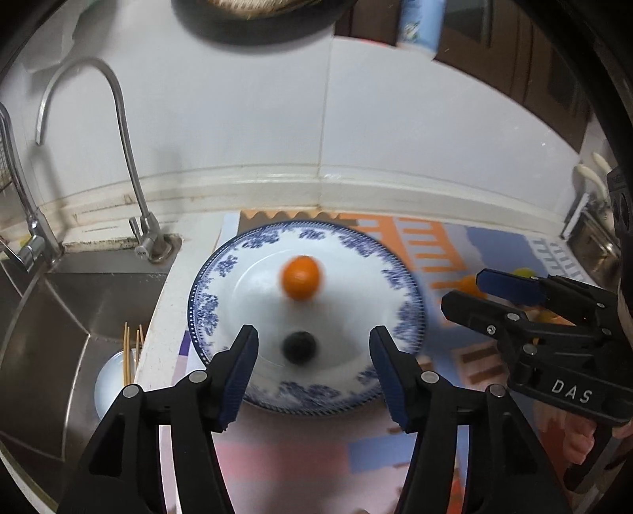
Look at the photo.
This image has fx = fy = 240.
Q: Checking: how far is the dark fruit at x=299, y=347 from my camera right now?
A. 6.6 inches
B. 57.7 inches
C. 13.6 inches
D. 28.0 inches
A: A
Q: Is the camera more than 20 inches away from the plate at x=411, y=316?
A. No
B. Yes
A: A
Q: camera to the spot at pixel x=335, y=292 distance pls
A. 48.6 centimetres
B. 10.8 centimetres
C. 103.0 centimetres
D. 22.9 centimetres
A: D
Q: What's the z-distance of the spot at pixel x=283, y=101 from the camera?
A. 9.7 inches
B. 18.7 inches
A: A
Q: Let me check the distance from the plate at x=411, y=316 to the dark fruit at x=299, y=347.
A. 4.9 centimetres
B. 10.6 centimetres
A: B
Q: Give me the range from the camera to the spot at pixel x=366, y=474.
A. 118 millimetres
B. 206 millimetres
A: A
